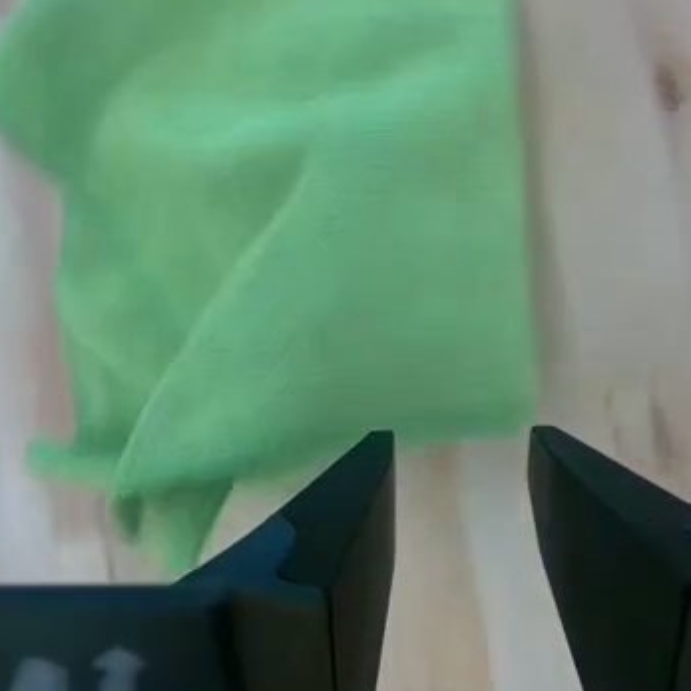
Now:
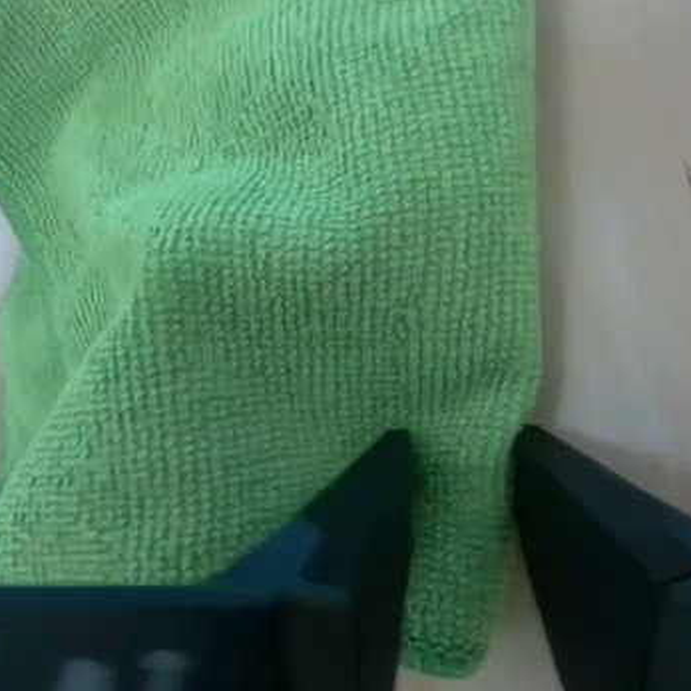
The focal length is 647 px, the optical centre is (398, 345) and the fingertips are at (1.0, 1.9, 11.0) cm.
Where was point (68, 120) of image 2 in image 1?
[121, 105]
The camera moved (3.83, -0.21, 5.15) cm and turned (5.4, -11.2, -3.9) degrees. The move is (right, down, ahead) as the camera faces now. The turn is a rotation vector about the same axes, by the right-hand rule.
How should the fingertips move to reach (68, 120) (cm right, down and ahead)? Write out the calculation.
In image 1: (121, 105)
Lens distortion: small
With the camera's turn undone = (121, 105) rotated by (-5.4, 11.2, 3.9) degrees = (280, 171)
Parallax in x = 280 - 68 = 212 px
Pixels from centre = 280 - 398 = -118 px
Depth = (focal length × move right - pixels from centre × move ahead) / parallax = (647 × 3.83 - (-118) × 5.15) / 212 = (2478.01 - (-607.7)) / 212 = 3085.71 / 212 = 14.6 cm
Right of the camera = (x - centre x) × depth / focal length = (68 - 398) × 14.6 / 647 = -7.4 cm
Down from the camera = (y - centre y) × depth / focal length = (120 - 345) × 14.6 / 647 = -5.1 cm
Offset = (right, down, depth) - fingertips = (-7.4, -5.1, 14.6) - (1.0, 1.9, 11.0) = (-8.4, -7.0, 3.6) cm
Between the fingers? no
